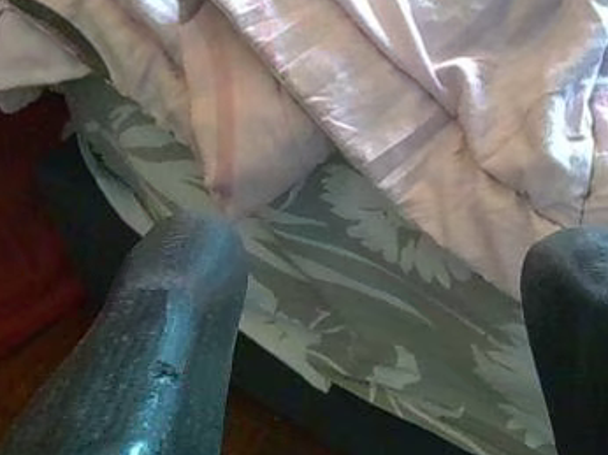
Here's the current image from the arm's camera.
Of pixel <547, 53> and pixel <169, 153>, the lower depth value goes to pixel <547, 53>.
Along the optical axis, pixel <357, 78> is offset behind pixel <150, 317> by 30.0 centimetres.
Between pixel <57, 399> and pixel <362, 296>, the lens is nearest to pixel <57, 399>.
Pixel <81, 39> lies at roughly 45.5 centimetres from the camera.
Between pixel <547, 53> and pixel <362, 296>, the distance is 20.2 centimetres.
